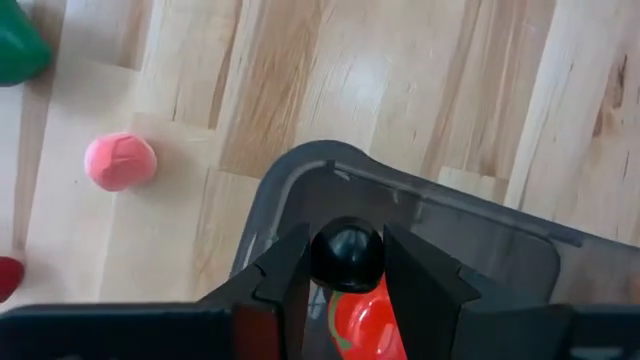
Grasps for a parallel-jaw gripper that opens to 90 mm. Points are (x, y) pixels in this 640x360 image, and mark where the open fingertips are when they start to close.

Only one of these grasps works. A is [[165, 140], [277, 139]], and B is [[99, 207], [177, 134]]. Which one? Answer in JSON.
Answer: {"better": "B", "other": "misses"}

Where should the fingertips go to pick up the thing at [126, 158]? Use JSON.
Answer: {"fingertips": [[127, 117], [134, 209]]}

